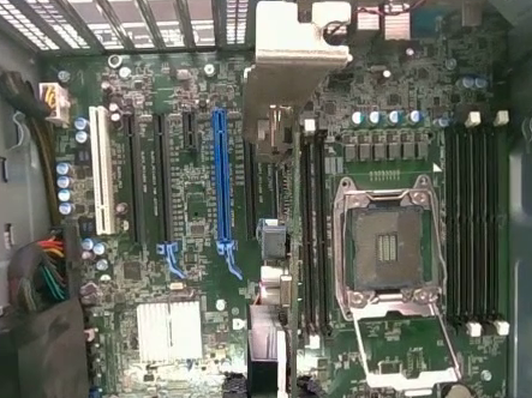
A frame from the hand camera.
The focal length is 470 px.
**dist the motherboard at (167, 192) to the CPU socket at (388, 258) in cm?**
16

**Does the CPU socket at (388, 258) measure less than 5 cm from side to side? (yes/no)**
no

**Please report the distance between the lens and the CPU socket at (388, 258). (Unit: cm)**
34

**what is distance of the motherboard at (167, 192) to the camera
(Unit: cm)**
33

